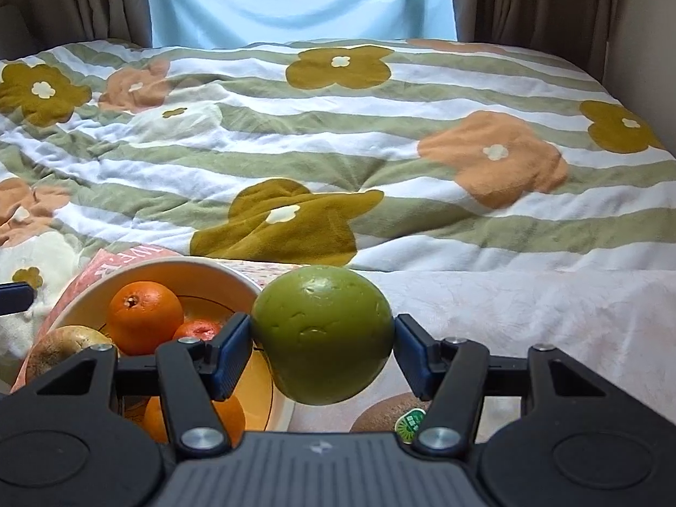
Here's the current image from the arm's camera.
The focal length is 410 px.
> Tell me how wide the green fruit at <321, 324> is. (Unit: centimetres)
About 4.4 centimetres.
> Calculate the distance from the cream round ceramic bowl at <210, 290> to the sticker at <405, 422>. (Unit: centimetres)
About 17.0 centimetres.
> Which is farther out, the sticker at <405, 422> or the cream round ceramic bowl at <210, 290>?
The cream round ceramic bowl.
